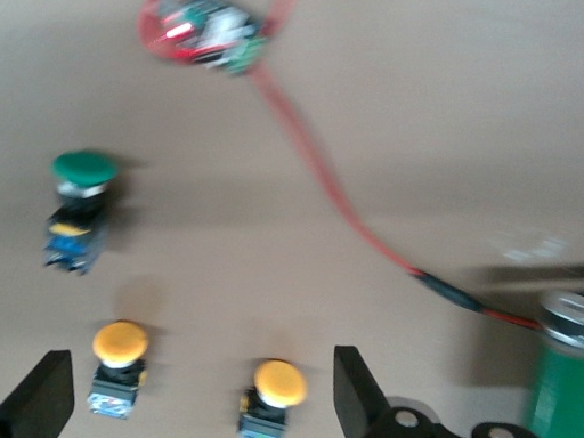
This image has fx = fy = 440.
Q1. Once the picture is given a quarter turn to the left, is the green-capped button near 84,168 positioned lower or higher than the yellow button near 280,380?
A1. lower

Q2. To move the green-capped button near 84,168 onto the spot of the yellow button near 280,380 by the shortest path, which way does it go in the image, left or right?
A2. right

